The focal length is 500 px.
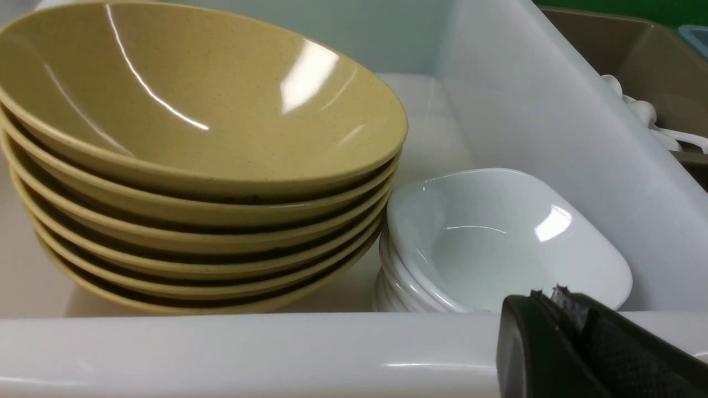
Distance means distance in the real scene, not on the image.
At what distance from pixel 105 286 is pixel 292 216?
104 mm

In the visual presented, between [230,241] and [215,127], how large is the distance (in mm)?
168

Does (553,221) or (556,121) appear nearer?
(553,221)

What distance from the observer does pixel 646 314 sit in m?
0.21

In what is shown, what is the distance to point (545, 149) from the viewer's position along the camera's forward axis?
39.7 cm

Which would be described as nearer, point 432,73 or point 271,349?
point 271,349

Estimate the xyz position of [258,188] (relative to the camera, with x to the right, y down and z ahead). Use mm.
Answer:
(-40, -7, 206)

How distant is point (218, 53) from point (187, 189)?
0.19m

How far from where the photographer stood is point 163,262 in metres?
0.22

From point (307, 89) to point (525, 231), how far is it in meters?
0.18

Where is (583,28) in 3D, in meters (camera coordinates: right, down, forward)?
(0.283, -0.221, 0.625)

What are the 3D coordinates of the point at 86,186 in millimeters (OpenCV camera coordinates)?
(-111, -8, 207)

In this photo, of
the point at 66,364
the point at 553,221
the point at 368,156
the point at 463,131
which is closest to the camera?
the point at 66,364

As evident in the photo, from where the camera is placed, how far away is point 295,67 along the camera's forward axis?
0.36 meters

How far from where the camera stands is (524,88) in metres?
0.43

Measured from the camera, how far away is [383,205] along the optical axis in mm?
287

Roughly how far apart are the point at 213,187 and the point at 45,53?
171 millimetres

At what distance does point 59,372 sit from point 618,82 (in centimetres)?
62.2

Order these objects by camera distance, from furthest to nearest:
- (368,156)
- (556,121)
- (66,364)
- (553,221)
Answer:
(556,121), (553,221), (368,156), (66,364)

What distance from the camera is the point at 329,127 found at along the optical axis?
346 millimetres

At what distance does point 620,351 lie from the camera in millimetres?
91

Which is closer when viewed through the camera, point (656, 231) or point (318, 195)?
point (318, 195)

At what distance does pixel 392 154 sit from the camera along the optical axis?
0.26 m
